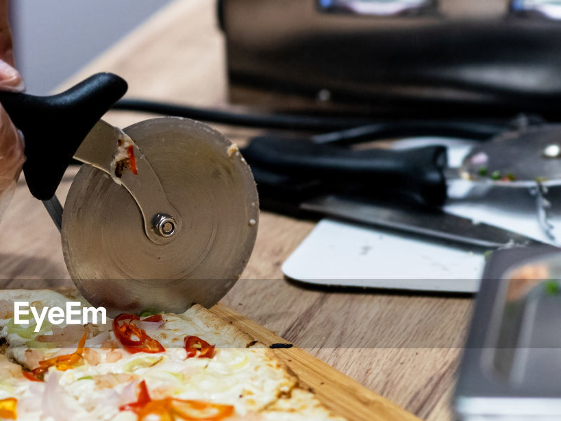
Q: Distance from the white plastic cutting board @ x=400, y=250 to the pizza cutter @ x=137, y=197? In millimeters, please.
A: 199 mm.
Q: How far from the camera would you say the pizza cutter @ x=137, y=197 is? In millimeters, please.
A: 767 mm.
